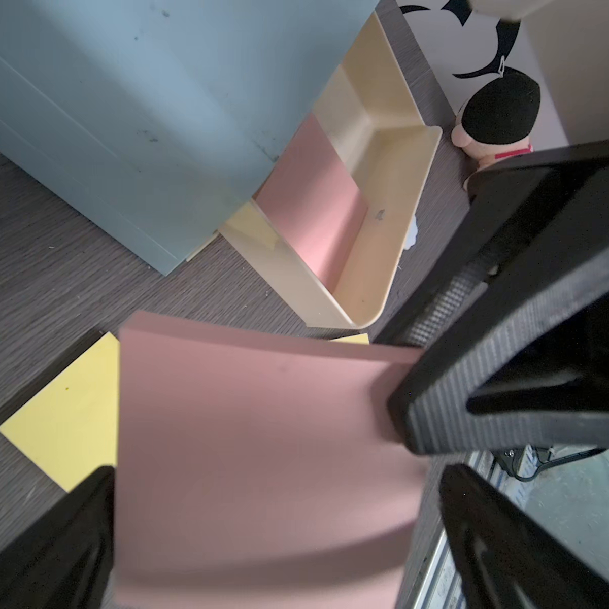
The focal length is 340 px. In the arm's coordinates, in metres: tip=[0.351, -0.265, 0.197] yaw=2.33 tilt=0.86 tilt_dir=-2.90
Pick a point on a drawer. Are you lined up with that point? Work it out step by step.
Drawer: pixel (117, 105)
Spot straight below the gripper: (151, 426)
Gap right in the image ≈ -0.049 m
Gap up in the image ≈ 0.121 m
Image right, in the arm's axes = (cos(yaw), sin(yaw)) = (cos(2.33), sin(2.33)) = (-0.688, 0.725)
Image up, in the arm's axes = (-sin(yaw), cos(yaw)) = (-0.725, -0.688)
Move = gap right * image right + gap up * image up = -0.049 * (-0.688, 0.725) + 0.121 * (-0.725, -0.688) = (-0.054, -0.119) m
Target = tip + move = (0.351, -0.265) + (-0.054, -0.119) = (0.297, -0.384) m
Length of the move = sqrt((-0.054)^2 + (-0.119)^2) = 0.131 m
Lined up (within 0.02 m)? 0.131 >= 0.02, so no
